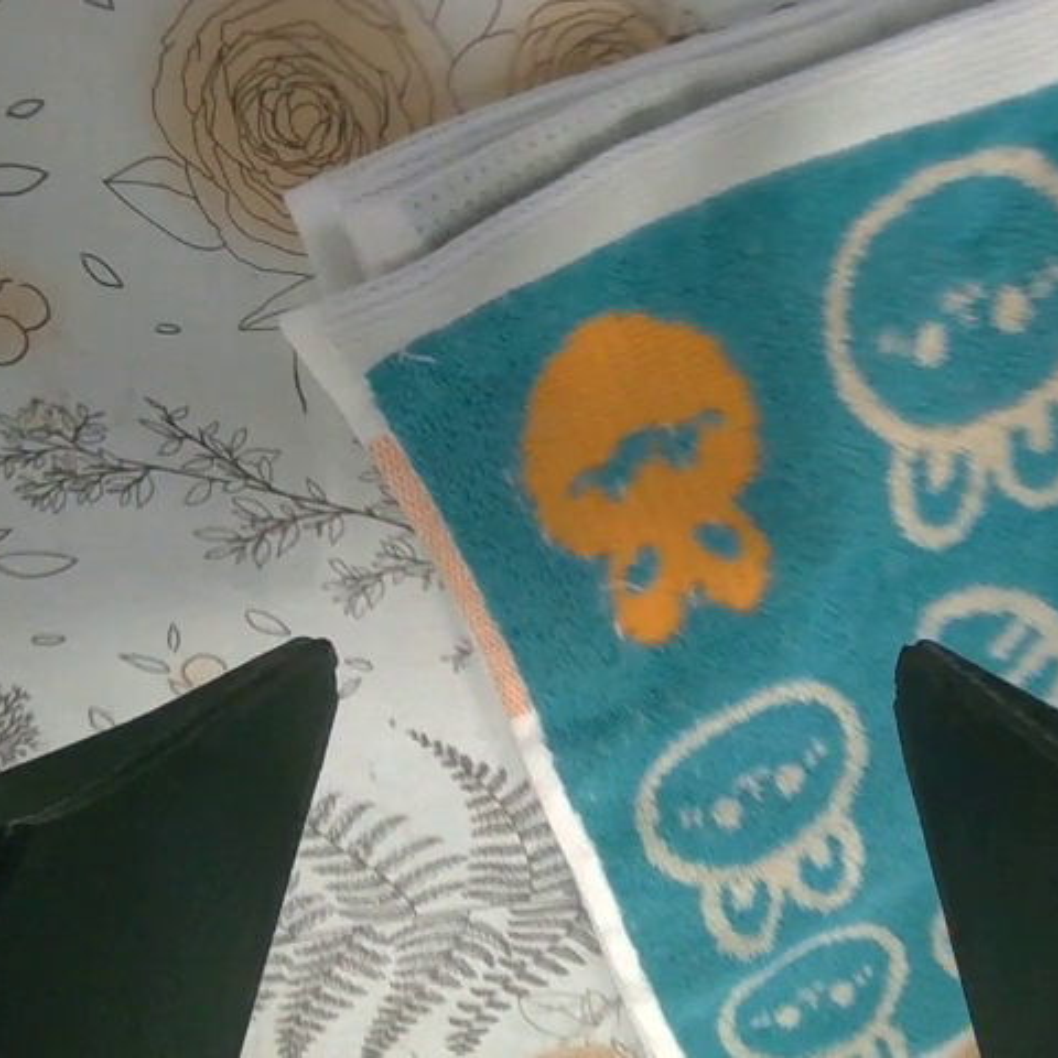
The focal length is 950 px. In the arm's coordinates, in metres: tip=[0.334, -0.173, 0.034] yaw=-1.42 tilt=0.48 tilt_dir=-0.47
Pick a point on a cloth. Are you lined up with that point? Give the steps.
Cloth: at (713, 516)
Where the gripper would land: (581, 597)
Gap right in the picture: about 0.023 m
Gap up in the picture: about 0.013 m
Picture right, in the arm's axes = (cos(yaw), sin(yaw)) = (cos(-1.42), sin(-1.42)) = (0.150, -0.989)
Picture up, in the arm's axes = (-sin(yaw), cos(yaw)) = (0.989, 0.150)
Move = gap right * picture right + gap up * picture up = 0.023 * (0.150, -0.989) + 0.013 * (0.989, 0.150) = (0.016, -0.021) m
Target = tip + move = (0.334, -0.173) + (0.016, -0.021) = (0.350, -0.194) m
Length of the move = sqrt(0.016^2 + (-0.021)^2) = 0.026 m
Lined up (within 0.02 m)? 0.026 >= 0.02, so no
